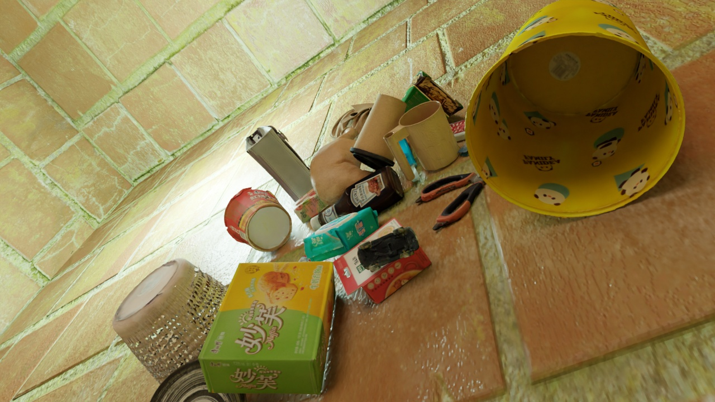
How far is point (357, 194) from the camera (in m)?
0.97
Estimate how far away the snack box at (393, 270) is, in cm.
79.0
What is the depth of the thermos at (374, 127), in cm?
101.2
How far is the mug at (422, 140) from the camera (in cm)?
95.3
